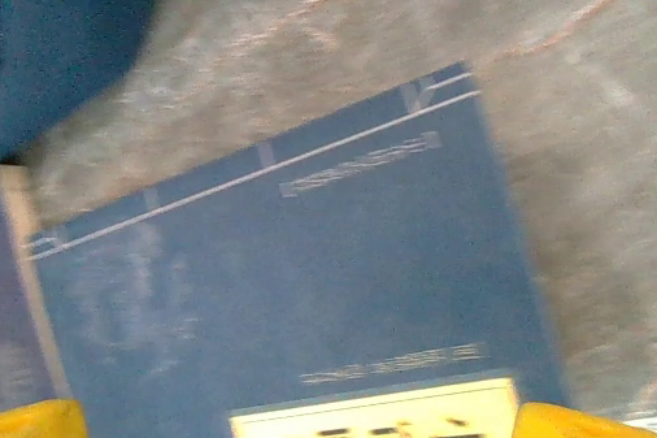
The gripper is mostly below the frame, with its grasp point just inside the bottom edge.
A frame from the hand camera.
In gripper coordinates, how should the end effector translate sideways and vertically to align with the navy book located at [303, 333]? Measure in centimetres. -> right by 0.1 cm and down by 2.8 cm
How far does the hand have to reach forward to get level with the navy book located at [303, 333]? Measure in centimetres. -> around 6.5 cm
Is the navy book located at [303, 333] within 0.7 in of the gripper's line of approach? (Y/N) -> N
